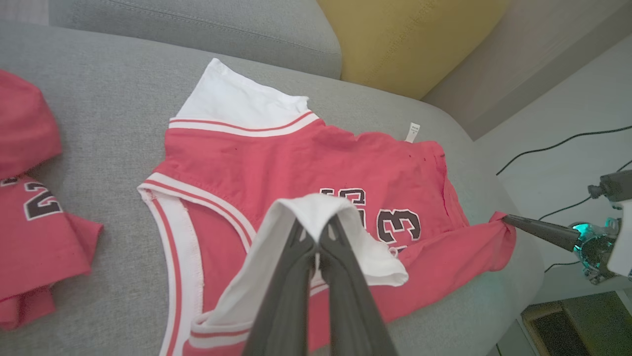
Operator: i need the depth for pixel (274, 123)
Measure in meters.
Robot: 0.282m
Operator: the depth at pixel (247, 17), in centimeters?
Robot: 45.0cm
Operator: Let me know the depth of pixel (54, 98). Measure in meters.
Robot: 0.189m
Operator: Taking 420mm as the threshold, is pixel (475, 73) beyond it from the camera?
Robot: Yes
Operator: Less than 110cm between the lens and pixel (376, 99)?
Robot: Yes
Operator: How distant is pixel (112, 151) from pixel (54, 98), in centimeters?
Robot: 7.1cm
